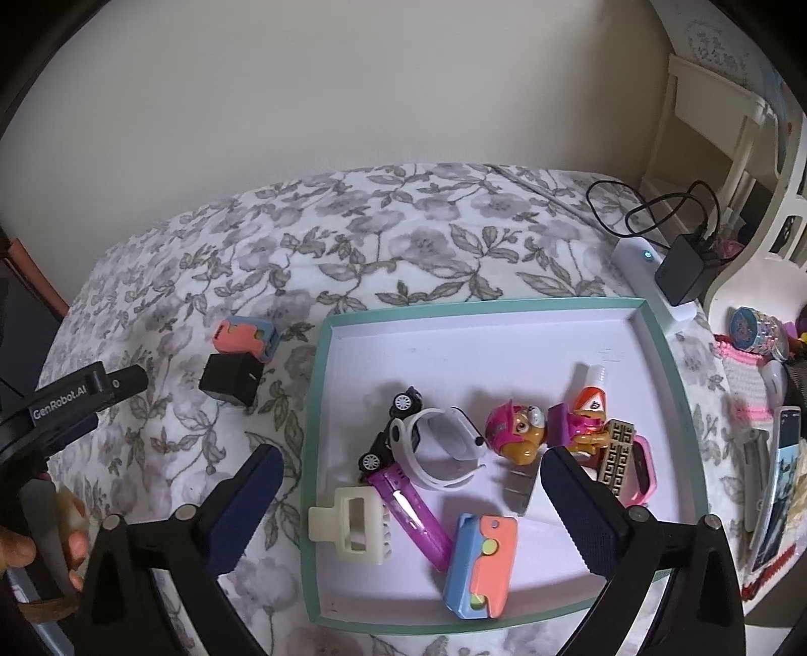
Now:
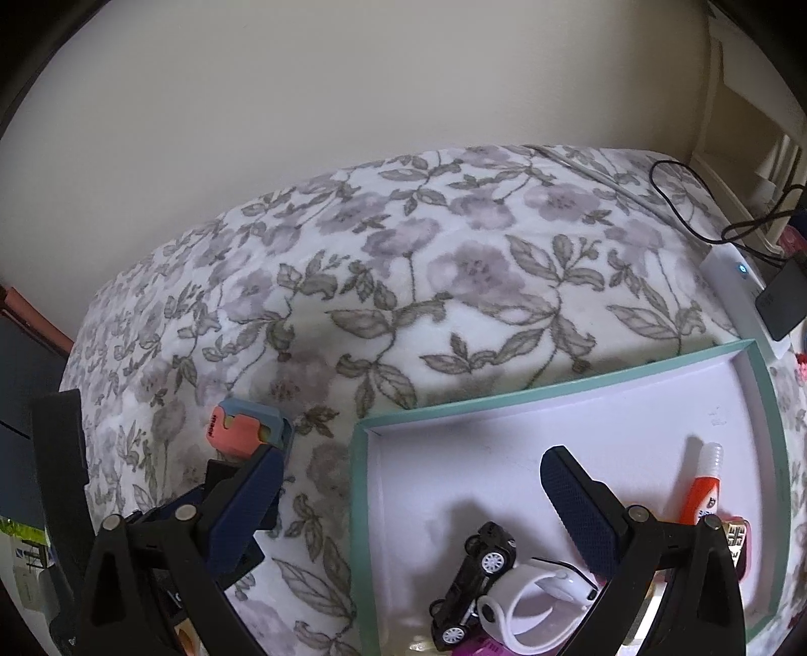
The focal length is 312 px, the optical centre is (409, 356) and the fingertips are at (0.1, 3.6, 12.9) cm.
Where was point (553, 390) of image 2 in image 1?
[458, 309]
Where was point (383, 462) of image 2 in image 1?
[339, 353]
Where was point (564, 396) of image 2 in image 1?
[468, 315]
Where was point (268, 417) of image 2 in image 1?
[263, 324]
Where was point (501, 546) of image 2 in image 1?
[410, 395]
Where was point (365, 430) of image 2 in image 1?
[331, 327]
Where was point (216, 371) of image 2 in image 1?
[224, 303]
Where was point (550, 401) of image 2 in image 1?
[458, 319]
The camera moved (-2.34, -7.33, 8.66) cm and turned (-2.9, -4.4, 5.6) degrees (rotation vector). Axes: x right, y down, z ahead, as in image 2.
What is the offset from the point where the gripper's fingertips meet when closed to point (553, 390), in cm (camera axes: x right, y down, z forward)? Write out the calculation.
In image 1: (458, 309)
Lens distortion: small
With the camera's turn undone = (458, 309) rotated by (2.9, 4.4, -5.6) degrees = (478, 286)
Disparity in y = 286 - 390 = -104 px
Pixels from centre = 286 - 356 = -70 px
Depth = (focal length * move down - pixels from centre * move ahead) / disparity = (312 * (-7.33) - (-70) * 8.66) / (-104) = (-2286.96 - (-606.2)) / (-104) = -1680.76 / (-104) = 16.2 cm
Right of the camera: about 8.1 cm
Down from the camera: about 2.0 cm
Offset = (right, down, depth) - fingertips = (8.1, 2.0, 16.2) - (0.1, 3.6, 12.9) = (8.0, -1.6, 3.3) cm
Between the fingers? no
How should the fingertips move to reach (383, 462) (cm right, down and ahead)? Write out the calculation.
In image 1: (339, 353)
Lens distortion: small
With the camera's turn undone = (339, 353) rotated by (2.9, 4.4, -5.6) degrees = (363, 343)
Disparity in y = 343 - 462 = -119 px
Pixels from centre = 343 - 356 = -13 px
Depth = (focal length * move down - pixels from centre * move ahead) / disparity = (312 * (-7.33) - (-13) * 8.66) / (-119) = (-2286.96 - (-112.58)) / (-119) = -2174.38 / (-119) = 18.3 cm
Right of the camera: about -1.6 cm
Down from the camera: about 6.5 cm
Offset = (right, down, depth) - fingertips = (-1.6, 6.5, 18.3) - (0.1, 3.6, 12.9) = (-1.7, 2.9, 5.4) cm
Between the fingers? no
